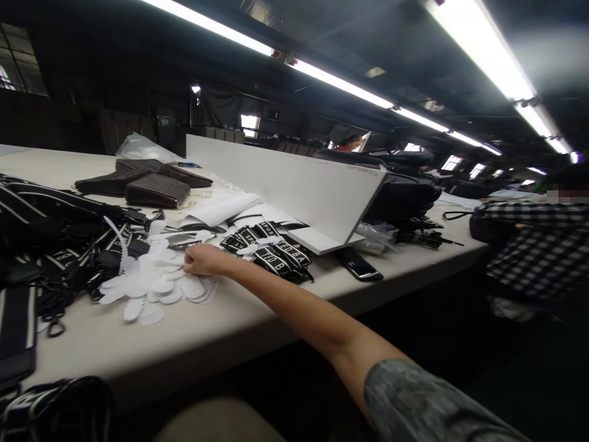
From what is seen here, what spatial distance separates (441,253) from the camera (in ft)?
2.53

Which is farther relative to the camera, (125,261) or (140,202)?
(140,202)

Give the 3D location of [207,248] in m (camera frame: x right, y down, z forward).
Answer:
(-0.161, 0.069, 0.342)

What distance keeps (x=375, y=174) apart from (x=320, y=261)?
0.31 meters

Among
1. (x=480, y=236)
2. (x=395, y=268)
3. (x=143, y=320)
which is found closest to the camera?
(x=143, y=320)

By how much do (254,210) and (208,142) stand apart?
820 millimetres

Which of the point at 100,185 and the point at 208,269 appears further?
the point at 100,185

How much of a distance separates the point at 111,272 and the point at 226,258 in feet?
0.66

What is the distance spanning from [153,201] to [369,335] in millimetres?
709

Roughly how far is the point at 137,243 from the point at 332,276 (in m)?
0.45

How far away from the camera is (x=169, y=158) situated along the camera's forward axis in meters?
1.36

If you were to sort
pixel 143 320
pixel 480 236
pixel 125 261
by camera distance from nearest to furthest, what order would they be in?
1. pixel 143 320
2. pixel 125 261
3. pixel 480 236

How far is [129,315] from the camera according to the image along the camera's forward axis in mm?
257

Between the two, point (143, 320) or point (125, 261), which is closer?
point (143, 320)

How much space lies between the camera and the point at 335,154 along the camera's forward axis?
56.85 inches

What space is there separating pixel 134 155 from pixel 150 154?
0.371 feet

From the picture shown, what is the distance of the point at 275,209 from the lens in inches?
25.23

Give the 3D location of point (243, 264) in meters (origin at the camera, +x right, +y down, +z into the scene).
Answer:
(-0.085, 0.095, 0.313)

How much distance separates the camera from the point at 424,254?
0.74 m

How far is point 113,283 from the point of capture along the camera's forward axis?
0.29m

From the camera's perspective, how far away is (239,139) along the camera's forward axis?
170.54 inches

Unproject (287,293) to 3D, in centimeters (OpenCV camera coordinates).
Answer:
(-1.1, 14.0, 28.3)

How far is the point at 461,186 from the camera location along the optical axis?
10.915 feet
